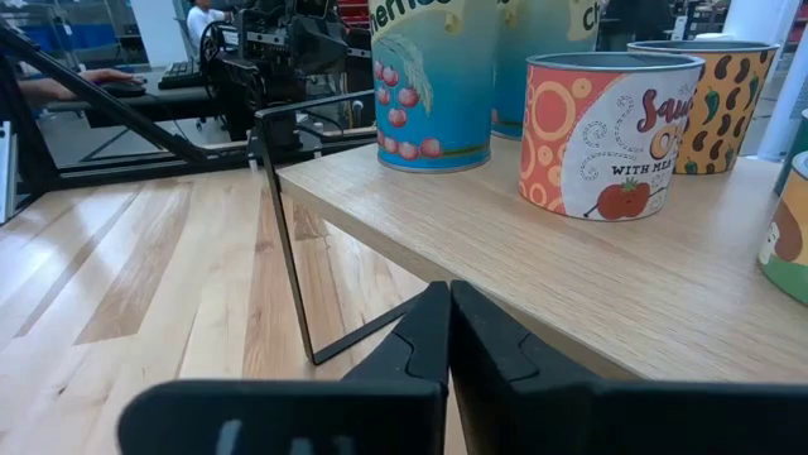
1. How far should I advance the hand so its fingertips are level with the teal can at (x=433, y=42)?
~109mm
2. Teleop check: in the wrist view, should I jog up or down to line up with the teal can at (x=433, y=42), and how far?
71mm up
